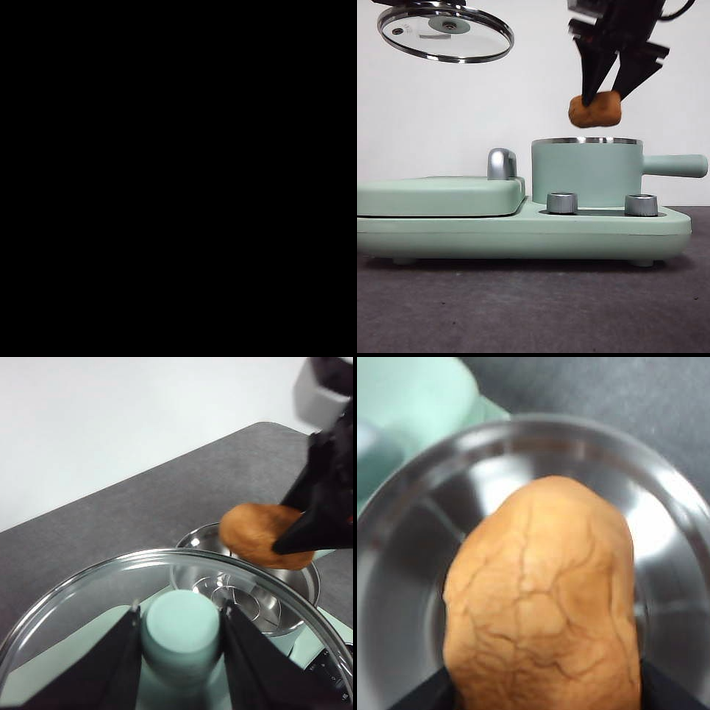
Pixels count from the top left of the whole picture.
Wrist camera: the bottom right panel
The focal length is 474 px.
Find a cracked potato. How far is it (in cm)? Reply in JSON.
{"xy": [543, 648], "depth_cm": 10.3}
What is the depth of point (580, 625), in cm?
10.5
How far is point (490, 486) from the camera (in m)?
0.197
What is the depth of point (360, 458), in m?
0.207
